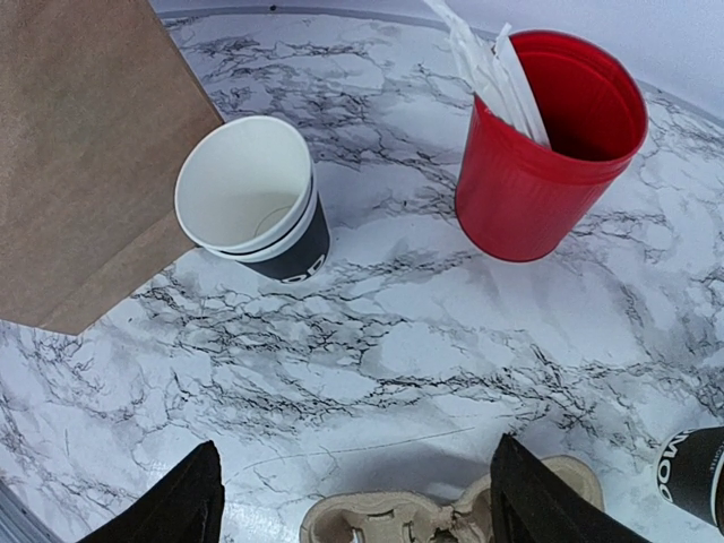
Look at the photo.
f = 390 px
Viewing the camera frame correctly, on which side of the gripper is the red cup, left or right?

Right.

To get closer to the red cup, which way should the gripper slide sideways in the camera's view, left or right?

Right.

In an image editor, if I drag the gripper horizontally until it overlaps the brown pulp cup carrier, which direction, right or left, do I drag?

Right.

